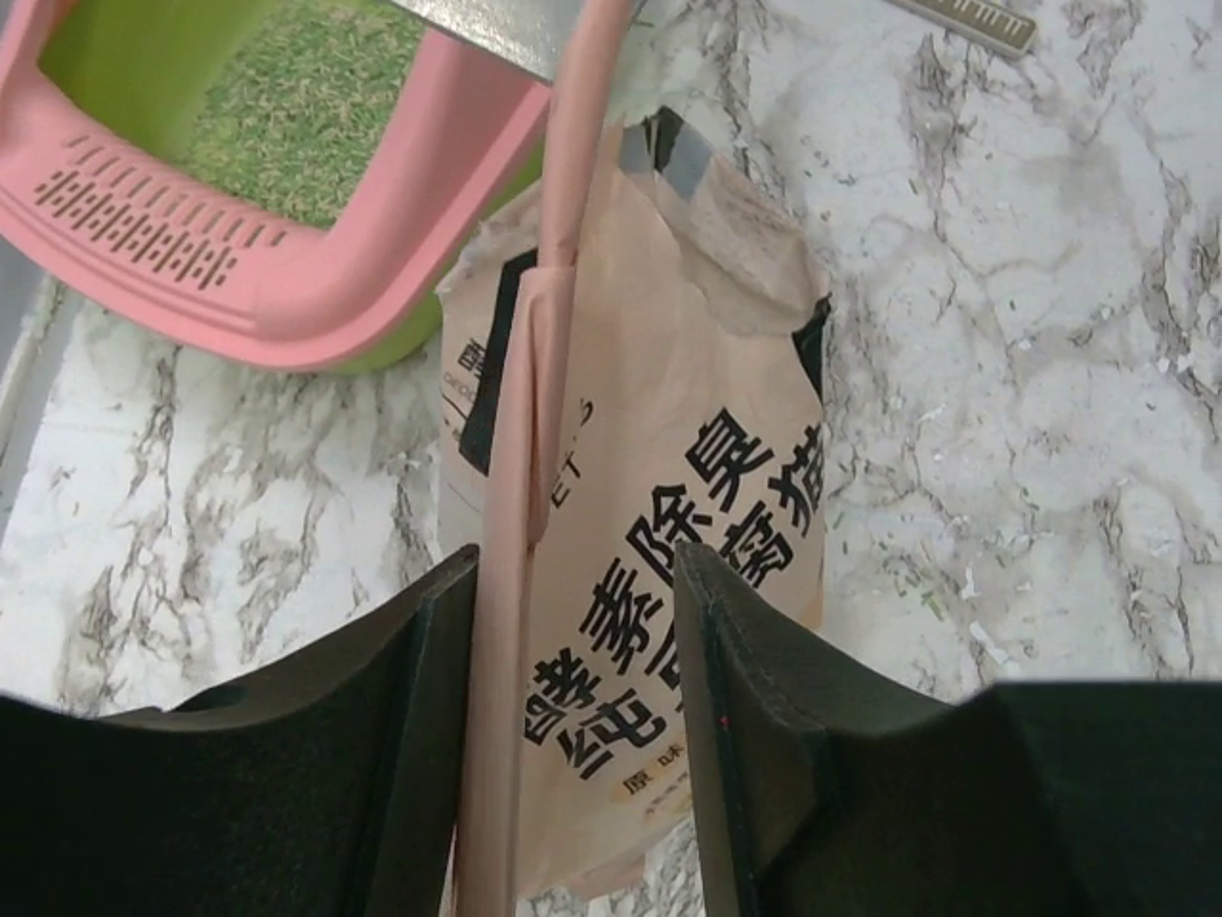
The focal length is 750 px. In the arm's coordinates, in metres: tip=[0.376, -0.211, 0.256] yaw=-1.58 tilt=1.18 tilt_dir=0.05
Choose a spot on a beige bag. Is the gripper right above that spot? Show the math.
Beige bag: at (684, 440)
Going straight down, the gripper lands at: (604, 583)
Offset right in the image ≈ 0.020 m
Offset up in the image ≈ 0.037 m
Image right, in the arm's axes = (cos(yaw), sin(yaw)) = (cos(-1.58), sin(-1.58)) = (-0.009, -1.000)
Image up, in the arm's axes = (-sin(yaw), cos(yaw)) = (1.000, -0.009)
Move = offset right * image right + offset up * image up = 0.020 * (-0.009, -1.000) + 0.037 * (1.000, -0.009) = (0.037, -0.020) m
Target = tip + move = (0.376, -0.211) + (0.037, -0.020) = (0.413, -0.231) m
Distance to move = sqrt(0.037^2 + (-0.020)^2) = 0.042 m
Lined up (within 0.02 m)? 0.042 >= 0.02, so no
